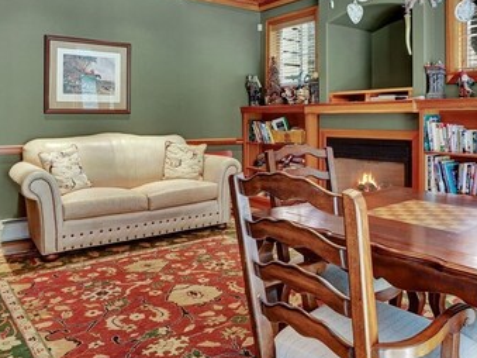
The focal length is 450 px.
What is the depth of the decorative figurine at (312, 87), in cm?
499.2
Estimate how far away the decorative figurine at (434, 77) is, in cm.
367.8
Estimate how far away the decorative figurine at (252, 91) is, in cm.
562.5
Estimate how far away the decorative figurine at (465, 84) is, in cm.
351.8
